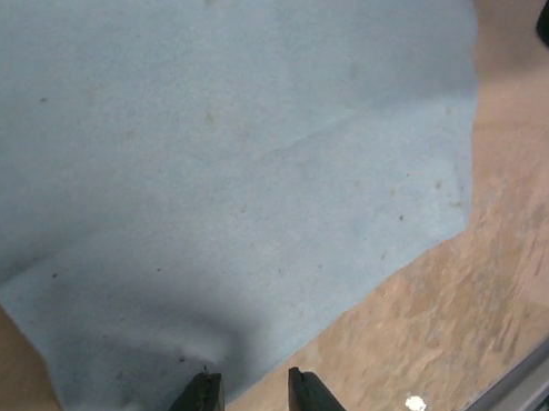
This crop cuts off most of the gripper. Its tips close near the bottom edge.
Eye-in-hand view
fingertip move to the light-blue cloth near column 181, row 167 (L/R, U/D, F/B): 14 mm left, then 49 mm up, then 8 mm forward.
